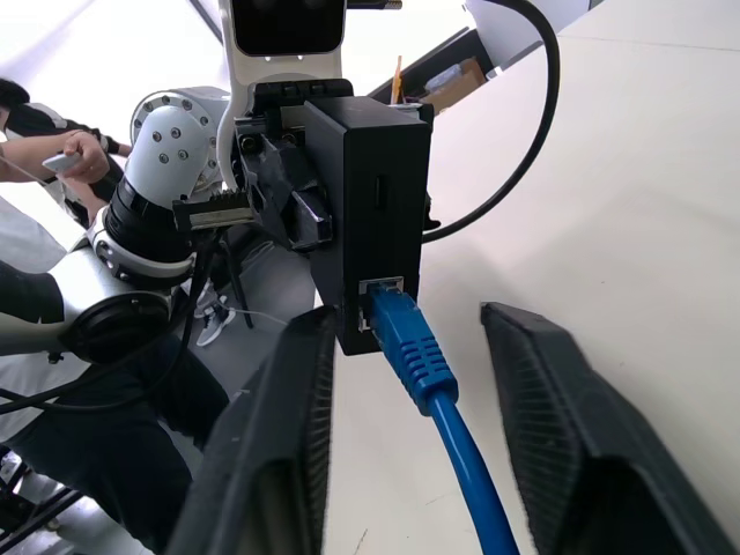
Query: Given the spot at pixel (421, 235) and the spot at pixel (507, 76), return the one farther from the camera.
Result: the spot at pixel (507, 76)
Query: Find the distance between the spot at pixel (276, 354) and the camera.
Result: 7.5 centimetres
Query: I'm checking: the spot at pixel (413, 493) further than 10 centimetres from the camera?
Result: yep
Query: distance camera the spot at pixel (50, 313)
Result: 25.9 centimetres
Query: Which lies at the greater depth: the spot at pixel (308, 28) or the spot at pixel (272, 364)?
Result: the spot at pixel (308, 28)
